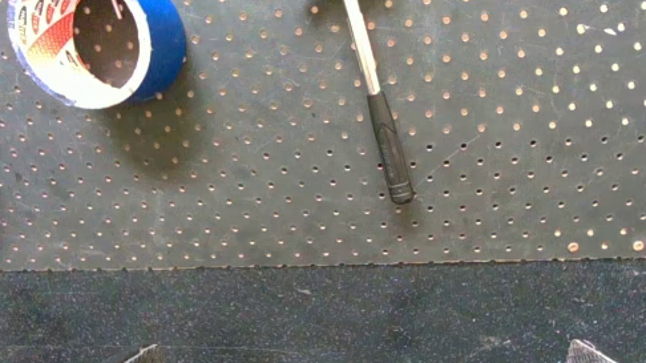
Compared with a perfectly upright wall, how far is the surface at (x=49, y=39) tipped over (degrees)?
8 deg
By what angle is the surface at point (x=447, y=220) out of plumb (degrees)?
5 deg
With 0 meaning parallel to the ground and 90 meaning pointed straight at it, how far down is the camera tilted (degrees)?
25 deg
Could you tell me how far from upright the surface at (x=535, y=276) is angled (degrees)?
90 deg
